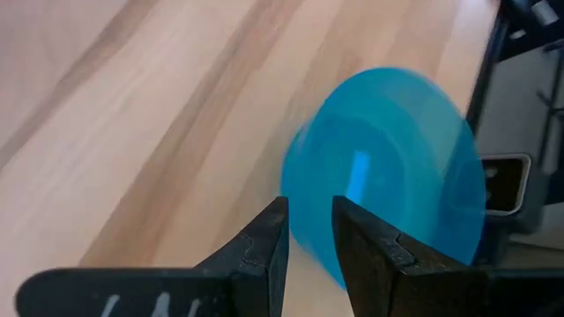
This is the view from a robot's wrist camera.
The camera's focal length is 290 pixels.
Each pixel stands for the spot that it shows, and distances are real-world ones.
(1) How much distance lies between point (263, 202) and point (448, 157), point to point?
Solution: About 0.127 m.
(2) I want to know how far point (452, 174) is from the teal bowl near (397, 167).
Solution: About 0.037 m.
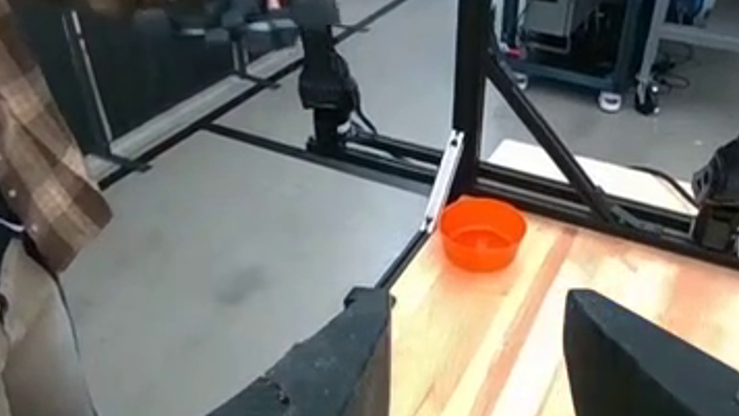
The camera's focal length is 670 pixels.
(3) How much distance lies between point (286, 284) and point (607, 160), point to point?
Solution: About 1.328 m.
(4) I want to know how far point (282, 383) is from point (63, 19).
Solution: About 2.622 m.
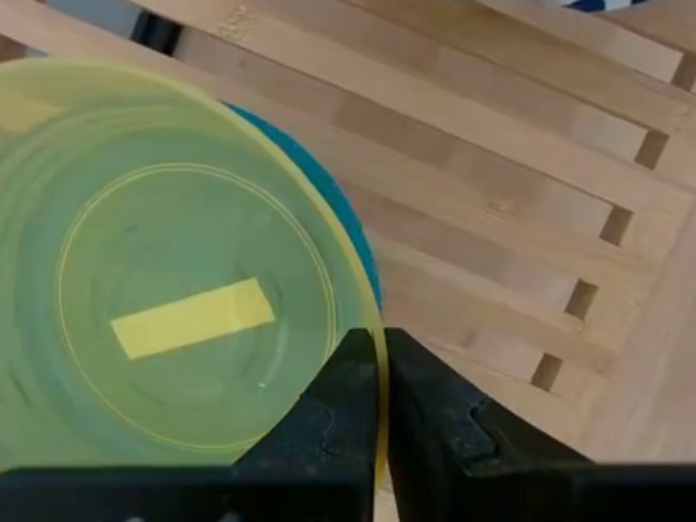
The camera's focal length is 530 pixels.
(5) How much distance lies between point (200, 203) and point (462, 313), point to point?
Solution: About 0.094 m.
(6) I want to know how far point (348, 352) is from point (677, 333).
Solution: About 0.339 m.
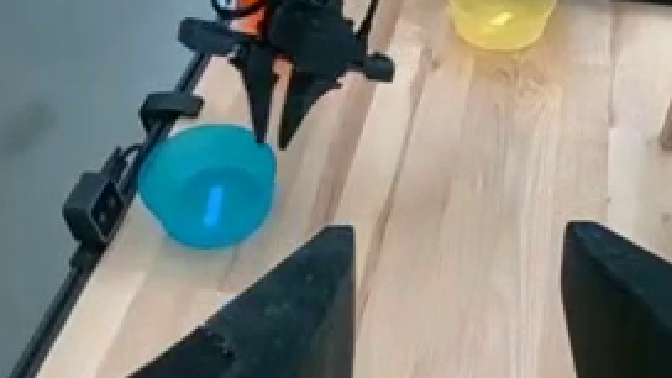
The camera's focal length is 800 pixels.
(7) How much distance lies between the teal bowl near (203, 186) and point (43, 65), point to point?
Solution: About 1.540 m.
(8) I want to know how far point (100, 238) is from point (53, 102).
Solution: About 1.426 m.
